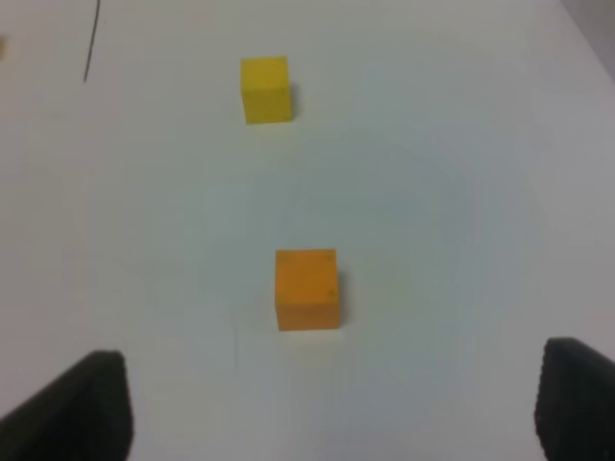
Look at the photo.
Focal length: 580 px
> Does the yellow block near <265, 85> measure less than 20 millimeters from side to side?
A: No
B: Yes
A
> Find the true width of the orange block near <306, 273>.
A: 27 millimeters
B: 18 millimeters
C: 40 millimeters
C
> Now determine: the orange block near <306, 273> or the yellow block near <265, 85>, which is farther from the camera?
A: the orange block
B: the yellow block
B
